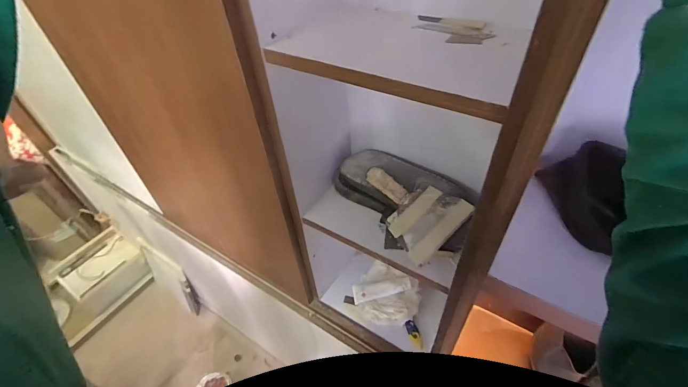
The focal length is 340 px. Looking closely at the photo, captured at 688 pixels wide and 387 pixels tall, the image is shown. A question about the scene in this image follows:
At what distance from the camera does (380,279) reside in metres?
0.984

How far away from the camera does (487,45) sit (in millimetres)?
421

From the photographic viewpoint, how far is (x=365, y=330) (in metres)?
0.917

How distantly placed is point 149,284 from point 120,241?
0.312 m

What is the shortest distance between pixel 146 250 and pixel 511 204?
1.821 metres

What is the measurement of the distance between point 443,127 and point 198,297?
1.584 metres

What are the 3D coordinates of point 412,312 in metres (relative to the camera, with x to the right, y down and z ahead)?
(0.187, 0.323, 0.918)

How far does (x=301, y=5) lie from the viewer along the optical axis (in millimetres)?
476

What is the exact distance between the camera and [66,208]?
2.292 meters

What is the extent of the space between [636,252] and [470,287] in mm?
265

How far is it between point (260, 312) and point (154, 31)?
110.0 cm

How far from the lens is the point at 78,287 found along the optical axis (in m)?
1.895

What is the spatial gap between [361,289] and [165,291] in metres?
1.487

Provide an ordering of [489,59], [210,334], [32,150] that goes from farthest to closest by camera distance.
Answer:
[32,150] > [210,334] > [489,59]

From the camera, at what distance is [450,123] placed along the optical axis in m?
0.607

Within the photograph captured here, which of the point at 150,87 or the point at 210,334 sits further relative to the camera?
the point at 210,334

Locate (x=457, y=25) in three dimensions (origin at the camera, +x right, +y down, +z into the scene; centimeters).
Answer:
(15.6, -23.2, 46.5)

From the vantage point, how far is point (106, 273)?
1.855 metres

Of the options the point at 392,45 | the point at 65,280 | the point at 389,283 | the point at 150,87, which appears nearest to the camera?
the point at 392,45

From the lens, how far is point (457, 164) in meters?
0.627

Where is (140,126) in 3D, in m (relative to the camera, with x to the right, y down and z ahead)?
(-0.530, -0.174, 0.875)

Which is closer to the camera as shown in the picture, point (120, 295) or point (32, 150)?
point (120, 295)

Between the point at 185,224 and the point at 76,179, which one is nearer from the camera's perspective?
the point at 185,224
